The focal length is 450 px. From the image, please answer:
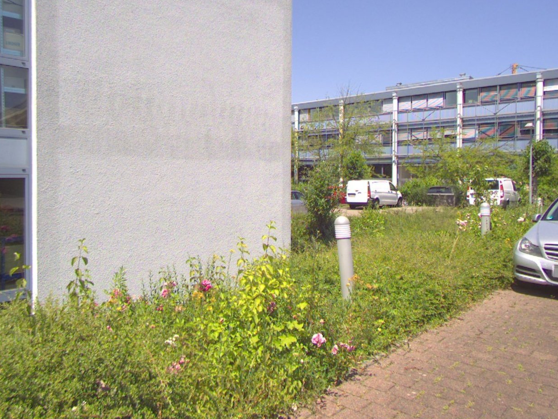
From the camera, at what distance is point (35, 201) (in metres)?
6.18

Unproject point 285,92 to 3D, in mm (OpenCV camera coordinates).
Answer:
(134, -2517, 10068)

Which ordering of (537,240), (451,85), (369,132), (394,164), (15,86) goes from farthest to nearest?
(394,164)
(451,85)
(369,132)
(537,240)
(15,86)

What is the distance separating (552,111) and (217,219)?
38.3 m

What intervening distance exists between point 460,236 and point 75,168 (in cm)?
643

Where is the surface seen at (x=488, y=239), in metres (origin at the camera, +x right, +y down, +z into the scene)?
(3.69, 0.50, 8.63)

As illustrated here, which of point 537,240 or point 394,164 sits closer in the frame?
point 537,240

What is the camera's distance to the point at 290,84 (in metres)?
10.2

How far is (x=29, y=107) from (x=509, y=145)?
1319 inches

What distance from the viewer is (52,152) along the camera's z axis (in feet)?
20.5

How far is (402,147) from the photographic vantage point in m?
46.1

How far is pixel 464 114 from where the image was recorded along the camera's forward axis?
136ft

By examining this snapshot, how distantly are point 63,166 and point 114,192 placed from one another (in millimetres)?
928

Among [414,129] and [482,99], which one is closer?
[482,99]

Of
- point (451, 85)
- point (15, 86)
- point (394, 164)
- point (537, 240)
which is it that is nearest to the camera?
point (15, 86)

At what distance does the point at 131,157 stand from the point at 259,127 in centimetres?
320

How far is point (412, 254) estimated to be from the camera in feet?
22.6

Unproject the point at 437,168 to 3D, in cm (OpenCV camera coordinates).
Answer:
(1243, -319, 3739)

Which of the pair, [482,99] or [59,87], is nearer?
[59,87]

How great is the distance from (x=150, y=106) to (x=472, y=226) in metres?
6.52

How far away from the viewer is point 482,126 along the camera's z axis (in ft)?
137

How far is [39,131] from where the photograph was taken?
6096mm

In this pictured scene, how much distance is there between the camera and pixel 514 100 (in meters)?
40.0
